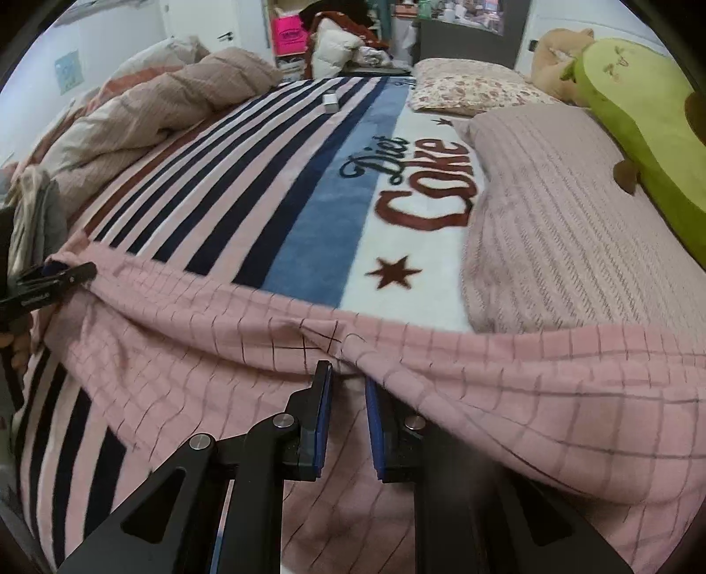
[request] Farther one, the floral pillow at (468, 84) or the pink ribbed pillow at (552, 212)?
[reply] the floral pillow
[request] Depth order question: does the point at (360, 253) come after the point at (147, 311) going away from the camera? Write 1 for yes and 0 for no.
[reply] 1
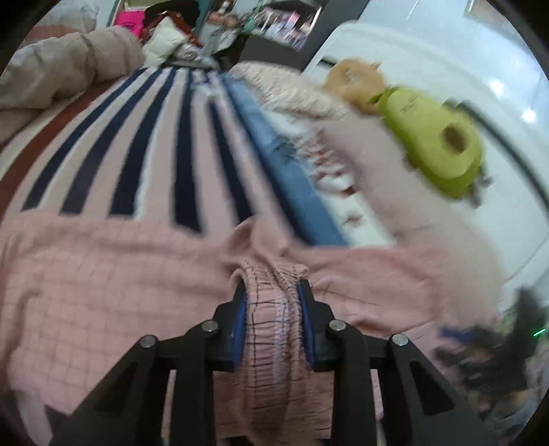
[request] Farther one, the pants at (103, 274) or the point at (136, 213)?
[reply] the point at (136, 213)
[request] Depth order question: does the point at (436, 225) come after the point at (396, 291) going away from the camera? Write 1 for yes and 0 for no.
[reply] 1
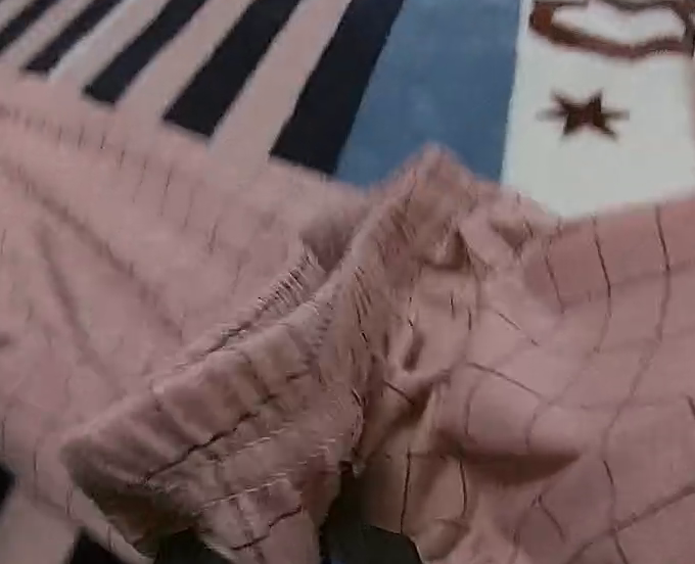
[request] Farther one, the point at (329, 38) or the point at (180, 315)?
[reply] the point at (329, 38)
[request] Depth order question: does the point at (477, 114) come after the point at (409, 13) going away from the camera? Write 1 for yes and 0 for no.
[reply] 0
